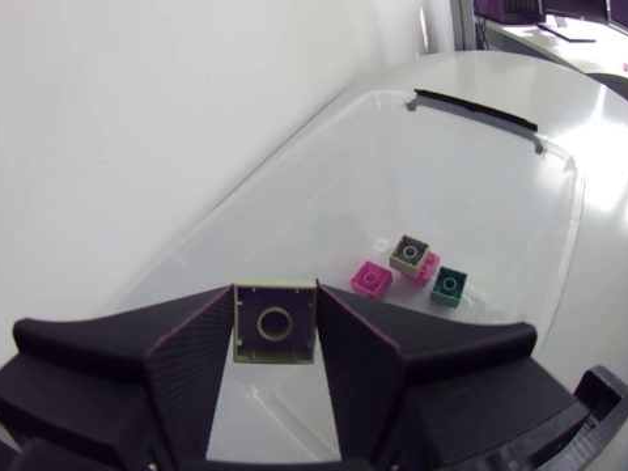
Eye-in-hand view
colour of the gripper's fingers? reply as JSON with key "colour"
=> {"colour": "black"}
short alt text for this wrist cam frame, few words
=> Gripper holding a toy brick over a clear bin
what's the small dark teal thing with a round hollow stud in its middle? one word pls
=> Brick
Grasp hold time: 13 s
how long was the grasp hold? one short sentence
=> The grasp hold time was 13 s.
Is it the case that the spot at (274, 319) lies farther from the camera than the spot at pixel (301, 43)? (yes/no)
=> No
